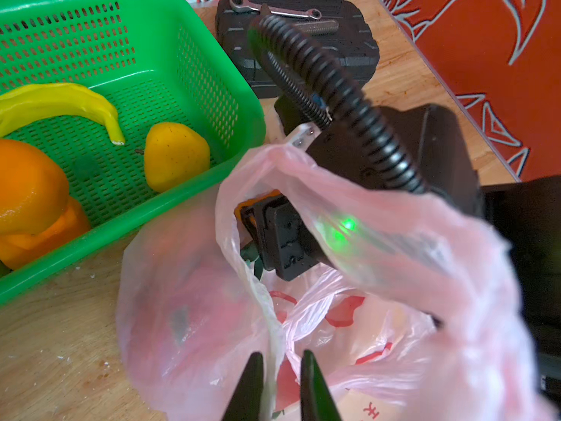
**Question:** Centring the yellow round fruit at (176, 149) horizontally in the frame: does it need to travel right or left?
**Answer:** right

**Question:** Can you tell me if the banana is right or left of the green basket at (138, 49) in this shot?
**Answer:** left

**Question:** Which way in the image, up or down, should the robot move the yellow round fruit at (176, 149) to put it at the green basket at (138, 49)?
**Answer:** up

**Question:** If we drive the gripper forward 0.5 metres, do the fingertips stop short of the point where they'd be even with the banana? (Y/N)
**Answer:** N

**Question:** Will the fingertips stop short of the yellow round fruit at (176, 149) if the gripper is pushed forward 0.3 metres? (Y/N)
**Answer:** N

